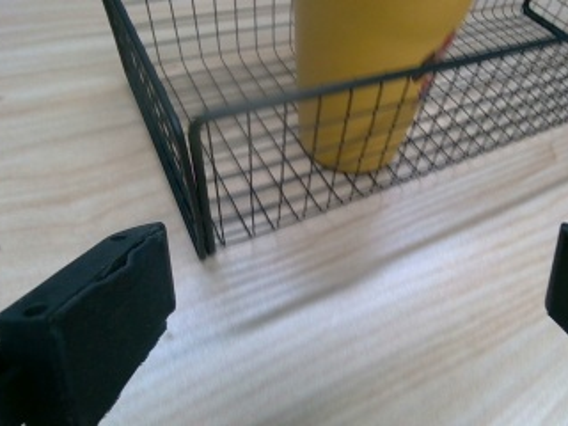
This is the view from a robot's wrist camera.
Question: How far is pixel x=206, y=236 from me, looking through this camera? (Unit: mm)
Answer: 164mm

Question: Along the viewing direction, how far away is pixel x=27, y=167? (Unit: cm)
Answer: 20.4cm

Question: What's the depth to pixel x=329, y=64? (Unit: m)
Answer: 0.159m

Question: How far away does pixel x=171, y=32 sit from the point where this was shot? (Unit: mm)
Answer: 286mm

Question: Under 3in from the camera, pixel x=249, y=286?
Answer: no

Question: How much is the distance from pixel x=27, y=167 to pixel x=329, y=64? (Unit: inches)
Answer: 6.2in

